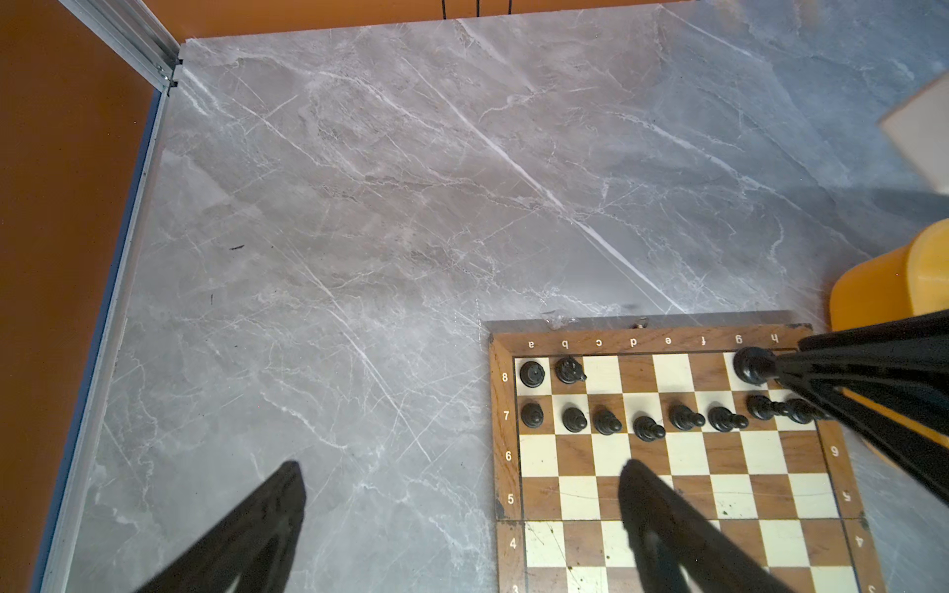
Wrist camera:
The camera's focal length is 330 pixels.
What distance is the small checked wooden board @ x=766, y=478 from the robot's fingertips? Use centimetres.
~25.3 centimetres.
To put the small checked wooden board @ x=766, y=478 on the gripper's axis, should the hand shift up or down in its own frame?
Down.
